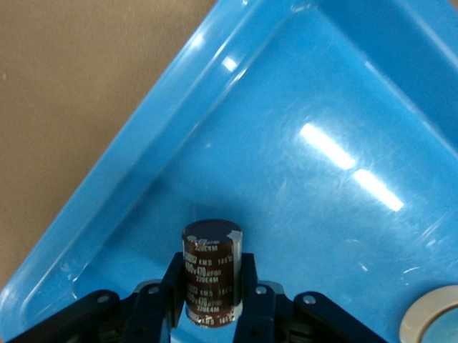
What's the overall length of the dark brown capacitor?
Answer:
Approximately 0.052 meters
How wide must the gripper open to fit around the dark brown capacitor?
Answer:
Approximately 0.026 meters
